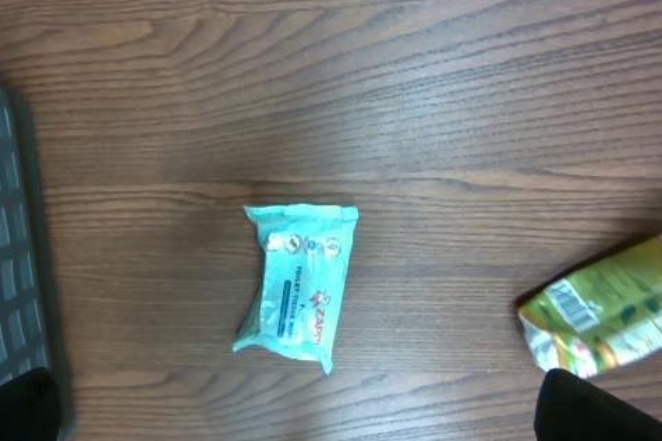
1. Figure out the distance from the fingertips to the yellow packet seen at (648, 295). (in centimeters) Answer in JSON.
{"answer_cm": 32.6}
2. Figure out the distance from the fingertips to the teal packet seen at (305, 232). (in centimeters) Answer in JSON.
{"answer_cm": 25.0}
